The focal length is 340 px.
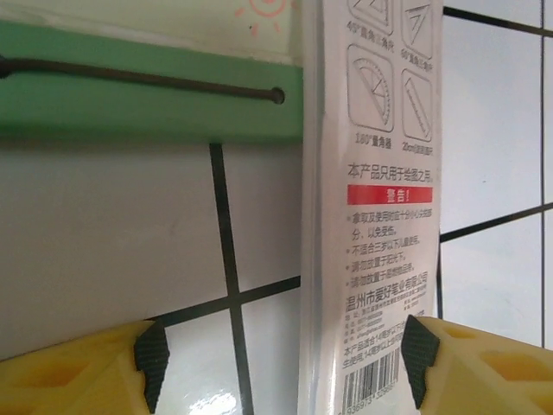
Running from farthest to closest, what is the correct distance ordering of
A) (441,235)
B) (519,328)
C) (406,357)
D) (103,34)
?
(519,328) → (441,235) → (406,357) → (103,34)

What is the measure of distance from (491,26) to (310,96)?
132 millimetres

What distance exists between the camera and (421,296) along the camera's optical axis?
13.9cm

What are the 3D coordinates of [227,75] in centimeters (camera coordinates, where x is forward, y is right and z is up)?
(8.3, -1.2, 3.3)

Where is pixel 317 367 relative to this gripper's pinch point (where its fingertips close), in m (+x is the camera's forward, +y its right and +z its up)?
(0.011, 0.011, -0.013)

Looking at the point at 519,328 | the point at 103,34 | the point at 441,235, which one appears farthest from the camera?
the point at 519,328

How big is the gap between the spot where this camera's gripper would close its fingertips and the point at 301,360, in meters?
0.03

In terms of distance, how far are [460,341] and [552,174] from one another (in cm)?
19.2

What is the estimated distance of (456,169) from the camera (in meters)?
0.16

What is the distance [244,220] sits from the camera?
105 mm

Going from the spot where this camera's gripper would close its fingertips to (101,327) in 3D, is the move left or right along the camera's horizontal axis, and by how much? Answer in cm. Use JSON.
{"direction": "left", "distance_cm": 4.7}

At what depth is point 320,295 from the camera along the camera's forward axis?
0.10 meters

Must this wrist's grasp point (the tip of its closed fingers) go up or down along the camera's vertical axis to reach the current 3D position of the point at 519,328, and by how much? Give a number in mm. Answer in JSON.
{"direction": "down", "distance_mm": 34}

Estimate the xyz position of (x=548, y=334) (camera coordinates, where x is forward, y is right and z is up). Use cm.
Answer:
(21.7, 17.5, -7.9)

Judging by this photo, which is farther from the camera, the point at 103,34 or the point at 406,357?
the point at 406,357

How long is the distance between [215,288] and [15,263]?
0.05 metres

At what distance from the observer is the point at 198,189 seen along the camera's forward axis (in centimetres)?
9.8

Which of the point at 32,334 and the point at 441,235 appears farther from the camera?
the point at 441,235

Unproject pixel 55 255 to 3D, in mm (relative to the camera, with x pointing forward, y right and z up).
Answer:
(81, -53, -11)

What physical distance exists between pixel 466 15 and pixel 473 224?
9.8 centimetres

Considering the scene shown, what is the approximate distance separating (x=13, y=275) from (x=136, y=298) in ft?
0.09

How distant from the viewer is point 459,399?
0.217 feet

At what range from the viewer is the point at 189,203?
0.317 feet

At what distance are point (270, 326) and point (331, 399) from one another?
3.0 centimetres

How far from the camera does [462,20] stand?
0.15 meters

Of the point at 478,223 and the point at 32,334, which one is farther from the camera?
the point at 478,223

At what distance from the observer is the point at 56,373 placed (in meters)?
0.07
